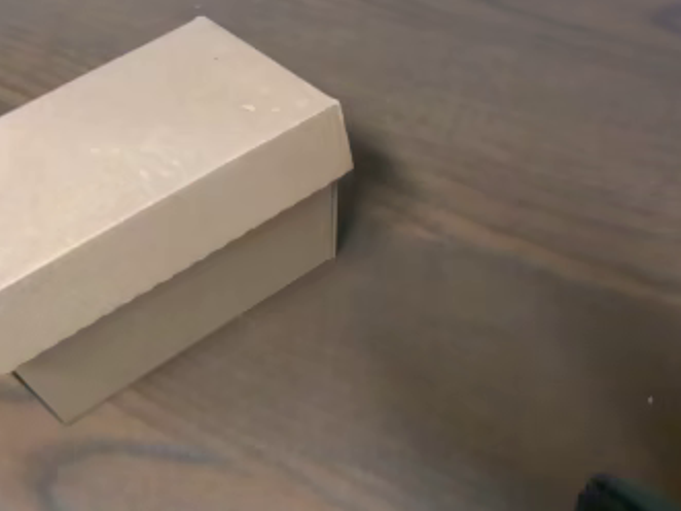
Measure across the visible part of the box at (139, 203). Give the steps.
Actual size: about 16.0 cm
Edge pixels: (77, 78), (204, 335)
Size in pixels = sqrt((204 - 77)^2 + (335 - 78)^2) = 287 px
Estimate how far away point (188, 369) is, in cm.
39.2
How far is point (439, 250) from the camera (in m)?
0.417
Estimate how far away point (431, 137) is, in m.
0.464
